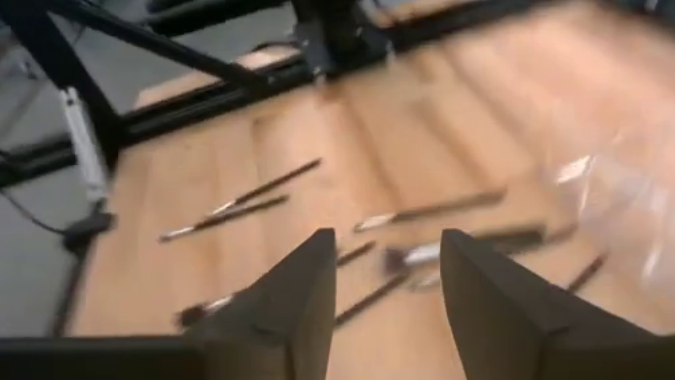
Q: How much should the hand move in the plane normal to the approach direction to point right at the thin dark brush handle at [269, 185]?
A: left by 0.102 meters, down by 0.127 meters
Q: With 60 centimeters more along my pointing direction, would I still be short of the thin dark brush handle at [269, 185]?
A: nope
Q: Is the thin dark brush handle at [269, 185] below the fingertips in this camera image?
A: nope
